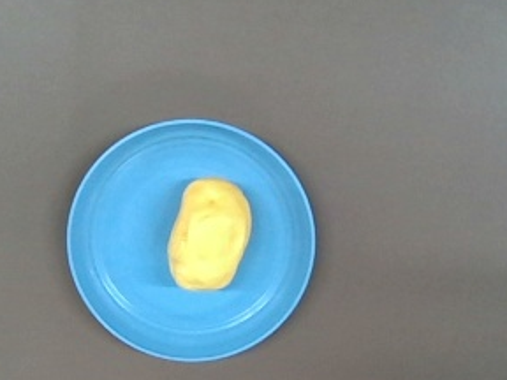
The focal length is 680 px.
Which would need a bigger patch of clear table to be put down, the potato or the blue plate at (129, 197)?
the blue plate
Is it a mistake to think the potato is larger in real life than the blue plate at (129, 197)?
yes
